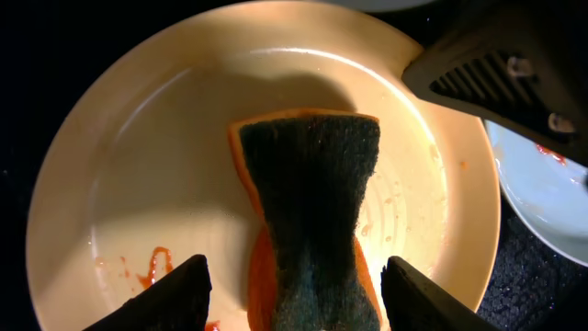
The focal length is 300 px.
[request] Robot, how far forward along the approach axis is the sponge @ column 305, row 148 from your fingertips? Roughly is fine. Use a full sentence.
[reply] Counting only the direction the gripper points, the sponge @ column 305, row 148 is ahead of the jaw tips by 2 cm.
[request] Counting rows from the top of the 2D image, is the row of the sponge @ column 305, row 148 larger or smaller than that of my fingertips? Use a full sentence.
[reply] The row number is smaller for the sponge @ column 305, row 148.
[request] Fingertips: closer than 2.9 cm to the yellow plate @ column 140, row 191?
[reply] No
